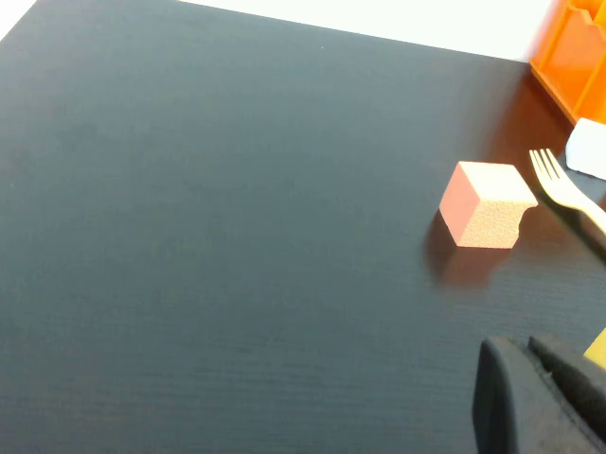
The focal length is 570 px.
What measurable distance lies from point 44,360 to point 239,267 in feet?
0.340

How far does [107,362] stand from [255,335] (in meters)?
0.066

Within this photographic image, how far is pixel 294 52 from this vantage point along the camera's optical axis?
20.73 inches

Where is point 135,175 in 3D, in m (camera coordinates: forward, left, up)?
(0.349, 0.099, 0.037)

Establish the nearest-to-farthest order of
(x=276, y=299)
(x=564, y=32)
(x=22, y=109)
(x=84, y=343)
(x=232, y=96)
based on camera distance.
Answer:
1. (x=84, y=343)
2. (x=276, y=299)
3. (x=22, y=109)
4. (x=232, y=96)
5. (x=564, y=32)

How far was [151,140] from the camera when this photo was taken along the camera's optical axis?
38.0 centimetres

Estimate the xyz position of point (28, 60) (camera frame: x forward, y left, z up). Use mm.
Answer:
(433, 203, 132)

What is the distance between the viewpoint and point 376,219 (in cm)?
35.7

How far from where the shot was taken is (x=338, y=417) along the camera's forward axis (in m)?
0.246

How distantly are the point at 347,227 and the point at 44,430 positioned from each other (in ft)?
0.643

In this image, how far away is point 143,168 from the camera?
35.5 centimetres

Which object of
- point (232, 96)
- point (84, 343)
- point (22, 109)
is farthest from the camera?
point (232, 96)

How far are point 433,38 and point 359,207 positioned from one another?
307 millimetres

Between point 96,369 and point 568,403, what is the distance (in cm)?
20.5

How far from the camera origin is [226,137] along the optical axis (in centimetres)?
39.9

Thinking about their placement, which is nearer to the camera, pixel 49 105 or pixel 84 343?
pixel 84 343

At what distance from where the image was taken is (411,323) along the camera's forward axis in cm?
29.5

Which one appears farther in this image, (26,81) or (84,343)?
(26,81)

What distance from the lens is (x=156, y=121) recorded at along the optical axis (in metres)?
0.399

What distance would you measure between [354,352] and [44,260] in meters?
0.159

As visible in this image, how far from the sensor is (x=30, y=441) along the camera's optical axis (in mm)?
217

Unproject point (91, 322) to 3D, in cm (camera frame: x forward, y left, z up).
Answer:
(26.2, 9.5, -3.9)
